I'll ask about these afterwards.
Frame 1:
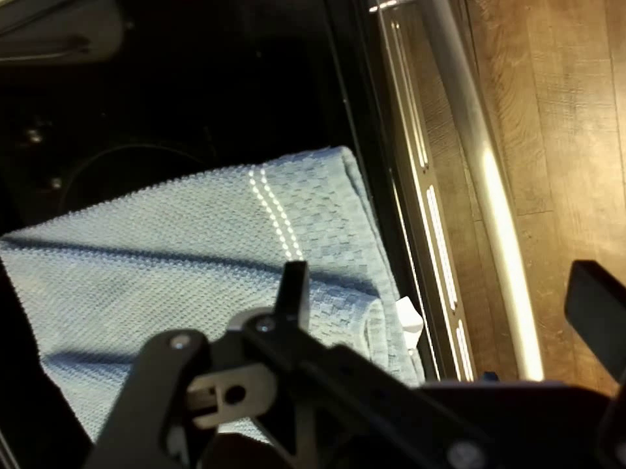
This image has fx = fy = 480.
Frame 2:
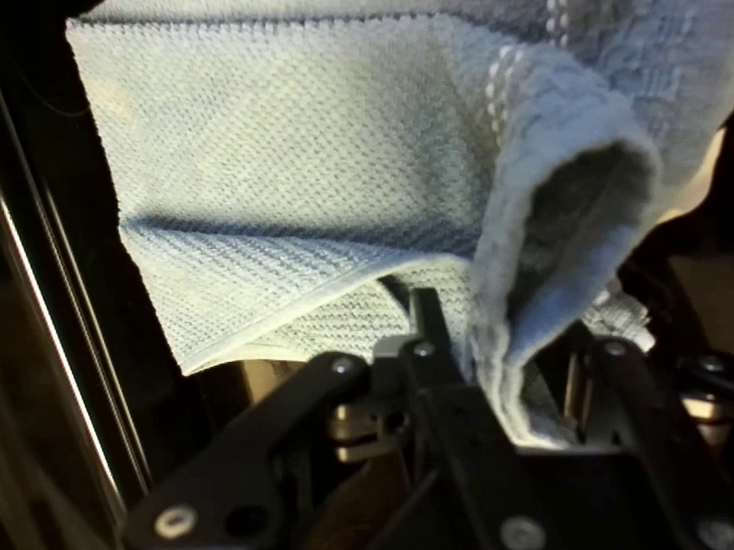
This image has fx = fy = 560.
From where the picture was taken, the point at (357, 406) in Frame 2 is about 4.7in away.
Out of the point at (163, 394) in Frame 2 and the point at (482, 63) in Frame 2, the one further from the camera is the point at (163, 394) in Frame 2.
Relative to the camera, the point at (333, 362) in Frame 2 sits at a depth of 5.0in.
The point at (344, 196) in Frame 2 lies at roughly 9.2in from the camera.
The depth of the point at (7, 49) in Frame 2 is 16.2in.
